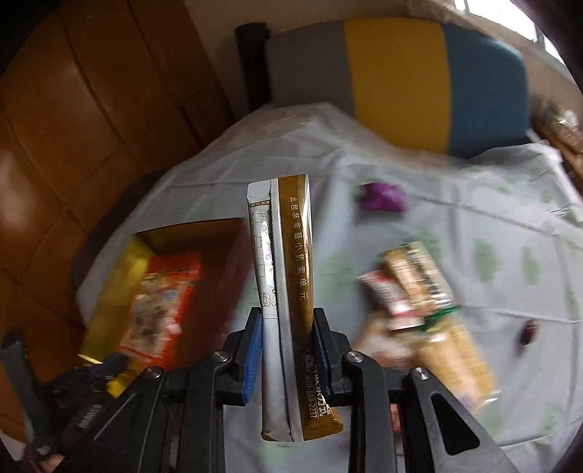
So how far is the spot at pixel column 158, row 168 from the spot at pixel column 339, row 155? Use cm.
About 94.5 centimeters apart.
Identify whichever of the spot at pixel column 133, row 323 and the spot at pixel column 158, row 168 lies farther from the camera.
I'd go with the spot at pixel column 158, row 168.
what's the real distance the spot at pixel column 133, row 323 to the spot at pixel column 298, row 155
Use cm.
Close to 46.8 centimeters.
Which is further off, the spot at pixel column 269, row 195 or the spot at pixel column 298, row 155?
The spot at pixel column 298, row 155 is more distant.
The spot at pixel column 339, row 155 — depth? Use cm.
About 40.9 centimeters from the camera.
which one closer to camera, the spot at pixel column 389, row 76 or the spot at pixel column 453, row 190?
The spot at pixel column 453, row 190 is nearer.
